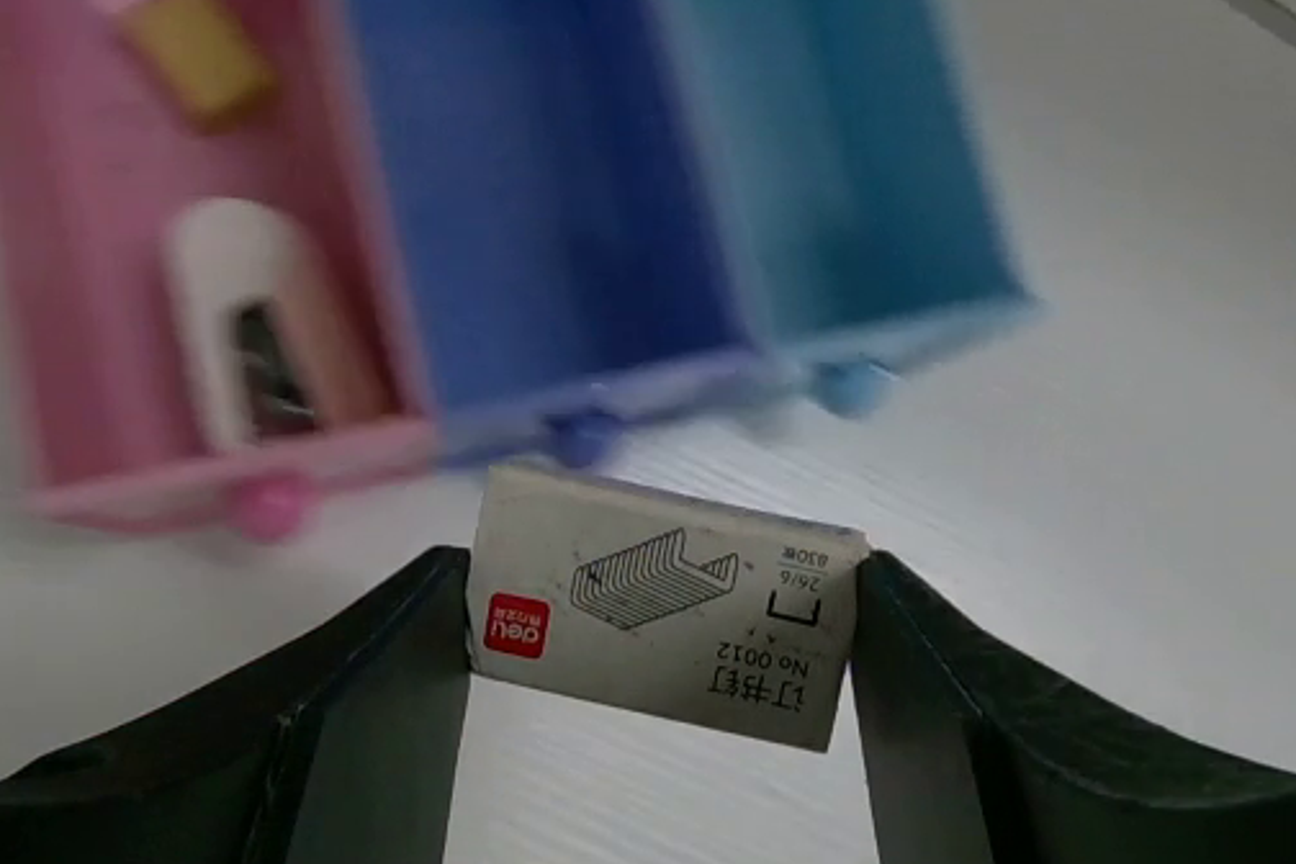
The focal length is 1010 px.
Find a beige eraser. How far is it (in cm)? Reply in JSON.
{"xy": [189, 34], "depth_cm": 25.9}
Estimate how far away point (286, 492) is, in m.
0.226
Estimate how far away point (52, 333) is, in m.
0.218
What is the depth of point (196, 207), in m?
0.241
